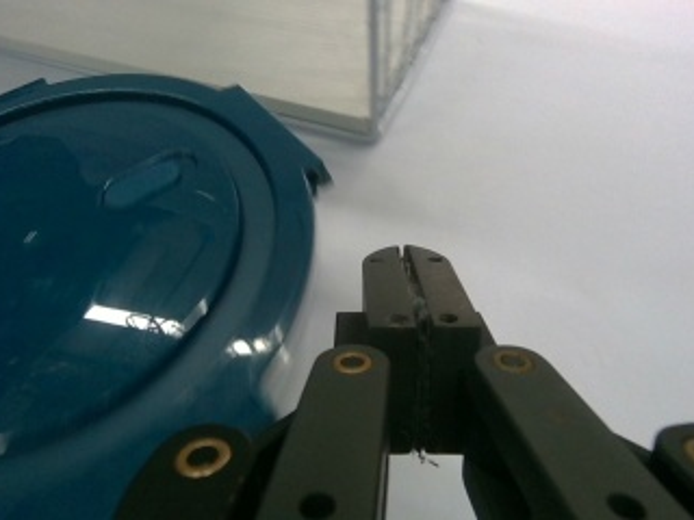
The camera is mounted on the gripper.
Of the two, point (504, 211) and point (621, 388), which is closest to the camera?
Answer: point (621, 388)
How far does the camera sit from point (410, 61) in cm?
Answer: approximately 27.1 centimetres
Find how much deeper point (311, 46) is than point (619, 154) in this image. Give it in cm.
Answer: approximately 4.0 centimetres
